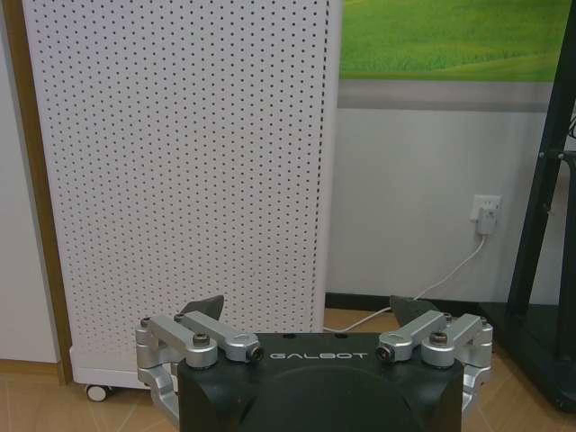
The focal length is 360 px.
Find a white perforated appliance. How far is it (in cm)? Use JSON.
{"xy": [179, 179], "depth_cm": 66.0}
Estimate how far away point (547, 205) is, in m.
0.982
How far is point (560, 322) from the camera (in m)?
0.885
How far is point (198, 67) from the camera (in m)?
0.605
